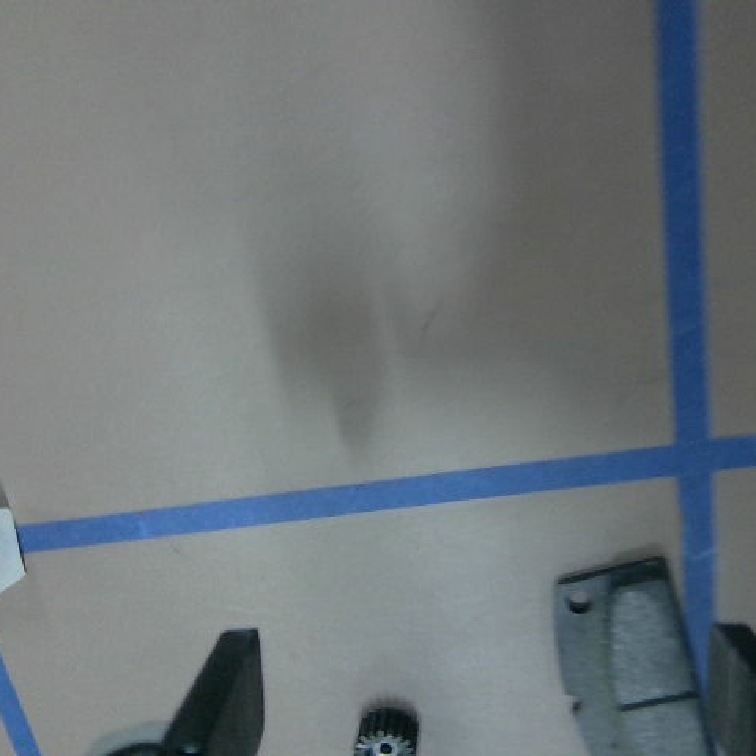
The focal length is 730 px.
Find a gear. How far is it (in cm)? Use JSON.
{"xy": [389, 731], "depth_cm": 24.3}
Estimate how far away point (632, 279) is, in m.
0.20
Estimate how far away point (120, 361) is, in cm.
21.8
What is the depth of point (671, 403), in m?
0.21
